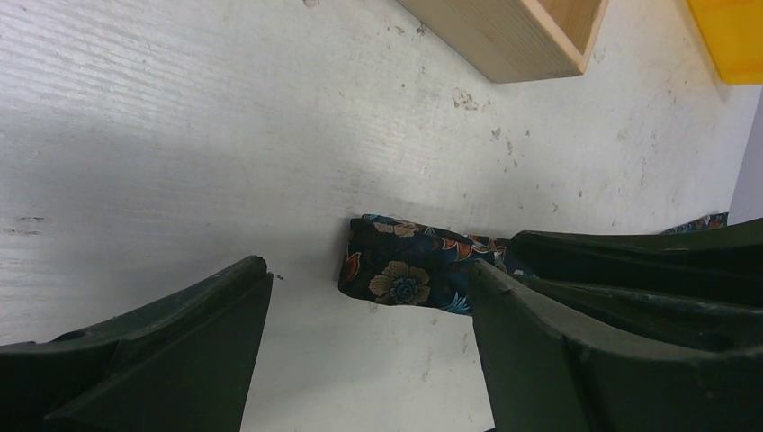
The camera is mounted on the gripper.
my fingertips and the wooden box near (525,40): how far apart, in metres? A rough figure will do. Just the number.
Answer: 0.13
